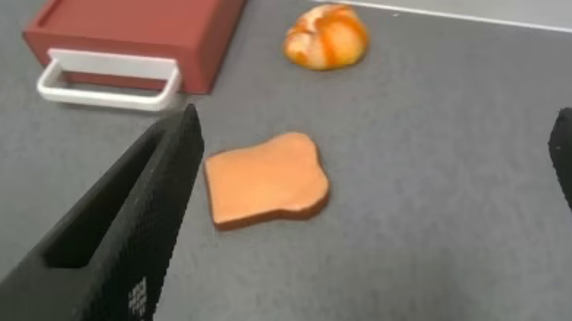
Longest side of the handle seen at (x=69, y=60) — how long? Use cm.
about 15.5 centimeters

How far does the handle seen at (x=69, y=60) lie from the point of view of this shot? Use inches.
about 20.7 inches

